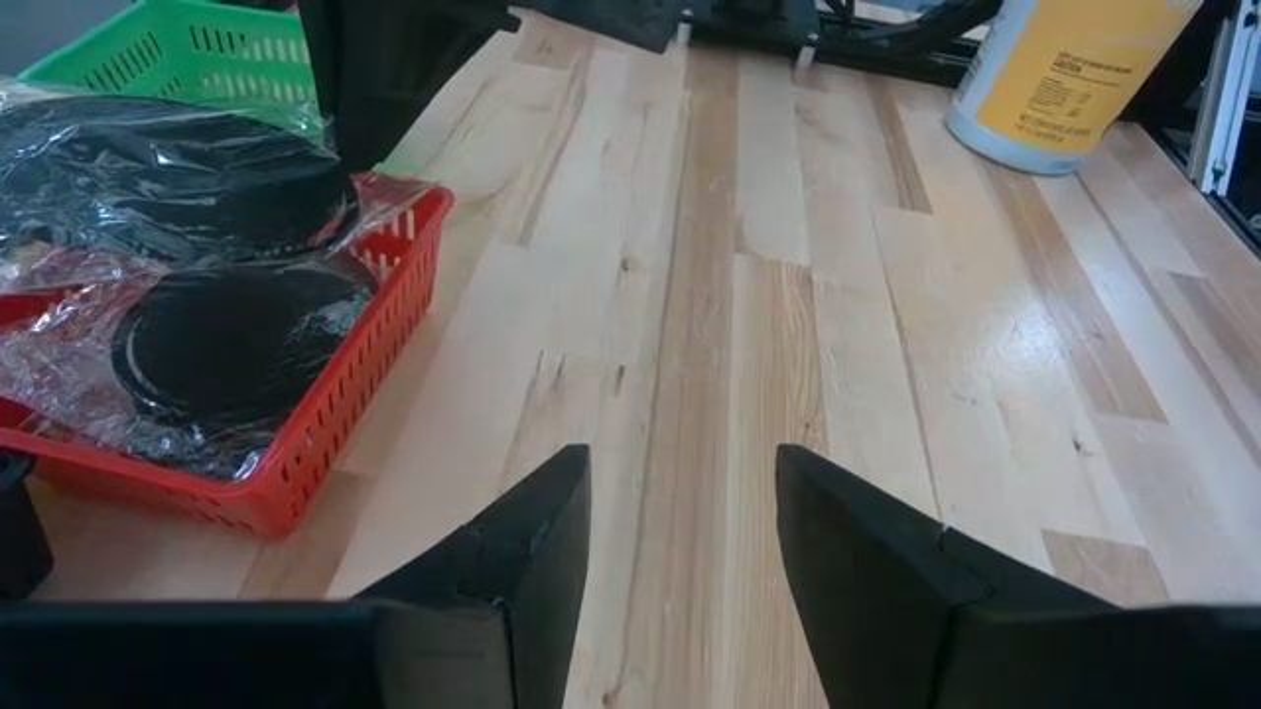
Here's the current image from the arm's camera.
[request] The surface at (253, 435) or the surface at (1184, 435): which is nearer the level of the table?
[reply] the surface at (1184, 435)
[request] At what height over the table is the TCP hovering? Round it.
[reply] roughly 12 centimetres
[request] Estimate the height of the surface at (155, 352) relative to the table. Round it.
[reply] roughly 4 centimetres
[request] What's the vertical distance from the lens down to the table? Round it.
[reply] roughly 22 centimetres
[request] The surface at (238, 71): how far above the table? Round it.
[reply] roughly 2 centimetres
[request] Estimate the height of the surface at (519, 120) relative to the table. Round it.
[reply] roughly 0 centimetres
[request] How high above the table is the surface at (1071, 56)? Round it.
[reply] roughly 8 centimetres
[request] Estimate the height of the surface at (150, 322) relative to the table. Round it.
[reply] roughly 4 centimetres
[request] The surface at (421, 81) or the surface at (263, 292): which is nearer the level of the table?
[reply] the surface at (263, 292)
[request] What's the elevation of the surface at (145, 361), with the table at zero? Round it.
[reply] roughly 4 centimetres
